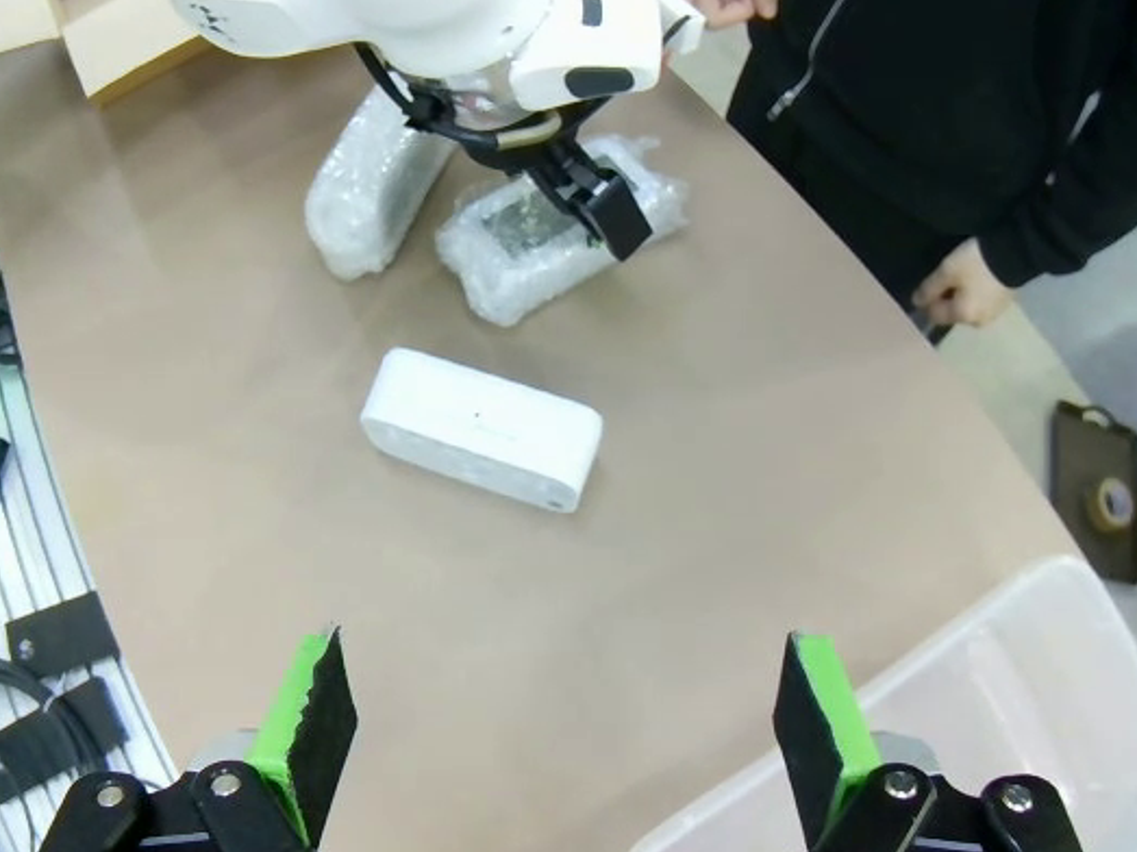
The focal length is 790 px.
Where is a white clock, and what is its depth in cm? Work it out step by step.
Position in the image: (483, 429)
Edges: (368, 392), (593, 467)
Size in pixels = √((593 − 368)² + (467 − 392)²) = 237 px
True size ≈ 13.4 cm
Distance from the camera = focal length × true size / size in pixels = 790 × 13.4 / 237 = 44.7 cm
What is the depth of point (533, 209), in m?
0.520
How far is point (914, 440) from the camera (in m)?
0.510
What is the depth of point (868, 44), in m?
0.545
